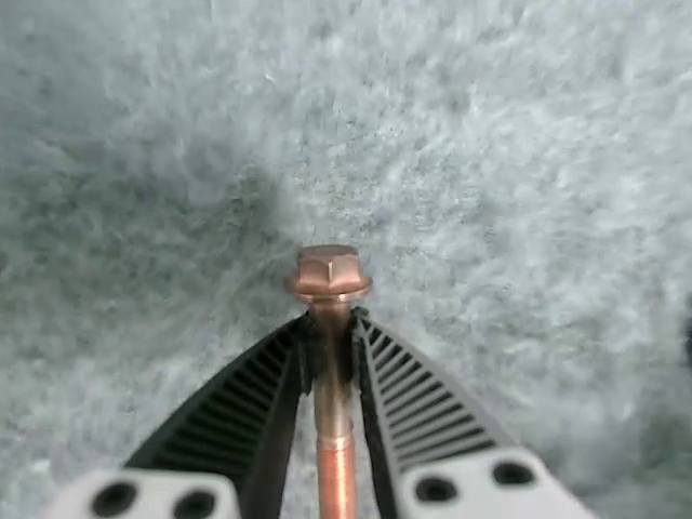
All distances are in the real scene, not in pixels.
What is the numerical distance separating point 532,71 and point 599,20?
0.031m

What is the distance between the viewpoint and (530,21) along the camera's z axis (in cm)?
16.1

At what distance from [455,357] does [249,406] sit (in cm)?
7.9

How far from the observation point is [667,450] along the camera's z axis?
0.517 ft

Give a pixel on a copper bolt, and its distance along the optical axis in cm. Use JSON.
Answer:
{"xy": [334, 380], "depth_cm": 11.6}

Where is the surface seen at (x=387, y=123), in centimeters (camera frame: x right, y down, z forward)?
(1.3, -4.4, 15.5)

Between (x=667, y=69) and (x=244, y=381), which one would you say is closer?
(x=244, y=381)

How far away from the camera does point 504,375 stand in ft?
0.506

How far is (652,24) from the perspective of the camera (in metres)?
0.166

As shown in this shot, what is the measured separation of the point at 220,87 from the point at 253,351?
0.086 meters

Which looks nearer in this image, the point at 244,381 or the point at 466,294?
the point at 244,381

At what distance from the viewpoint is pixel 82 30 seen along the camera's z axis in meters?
0.149

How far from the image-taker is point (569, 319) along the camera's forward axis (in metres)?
0.157

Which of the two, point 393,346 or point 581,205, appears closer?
point 393,346

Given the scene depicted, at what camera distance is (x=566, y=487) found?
6.07 inches

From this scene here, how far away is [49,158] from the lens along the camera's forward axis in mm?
146

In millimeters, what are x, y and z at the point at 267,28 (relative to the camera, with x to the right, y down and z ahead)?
(-25, -73, 154)

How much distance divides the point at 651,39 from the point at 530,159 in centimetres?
6.1
